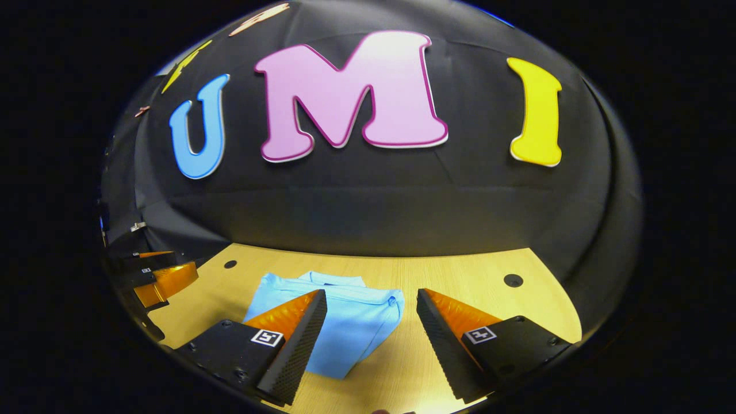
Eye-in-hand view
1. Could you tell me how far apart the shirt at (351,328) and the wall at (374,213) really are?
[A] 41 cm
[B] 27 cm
[B]
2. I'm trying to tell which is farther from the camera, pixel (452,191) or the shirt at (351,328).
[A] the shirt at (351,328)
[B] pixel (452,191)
[B]
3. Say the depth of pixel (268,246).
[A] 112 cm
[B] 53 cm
[B]
